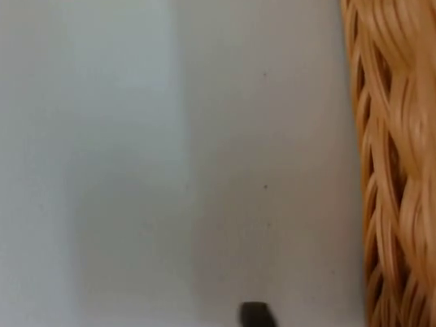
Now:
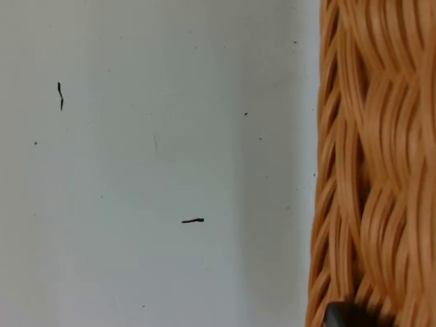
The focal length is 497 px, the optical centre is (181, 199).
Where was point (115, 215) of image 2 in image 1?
out of view
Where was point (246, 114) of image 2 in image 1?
out of view
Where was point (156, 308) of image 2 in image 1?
out of view
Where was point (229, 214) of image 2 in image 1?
out of view
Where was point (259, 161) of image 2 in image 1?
out of view
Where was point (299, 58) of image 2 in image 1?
out of view
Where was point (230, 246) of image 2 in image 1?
out of view
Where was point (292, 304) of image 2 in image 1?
out of view
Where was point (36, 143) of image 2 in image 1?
out of view
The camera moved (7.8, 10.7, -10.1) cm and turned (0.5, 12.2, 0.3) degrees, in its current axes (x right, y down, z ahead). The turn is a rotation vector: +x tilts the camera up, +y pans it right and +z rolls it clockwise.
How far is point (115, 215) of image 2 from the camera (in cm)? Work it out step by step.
Match in image 1: out of view, so can't triangulate
Estimated depth ≈ 27.6 cm
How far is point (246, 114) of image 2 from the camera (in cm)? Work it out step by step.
Match in image 1: out of view, so can't triangulate
Estimated depth ≈ 30.5 cm
